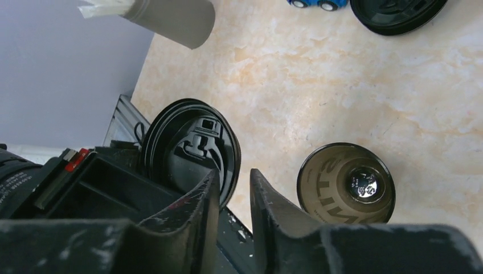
Operator: Is the lid at (391,17) right of the gripper or left of it?
A. left
B. right
Robot: B.
Operator: How much does the wrist need to advance for the fingertips to be even with the lid at (391,17)?
A. 12.3 centimeters
B. 5.4 centimeters
C. 8.1 centimeters
D. 18.7 centimeters
Robot: D.
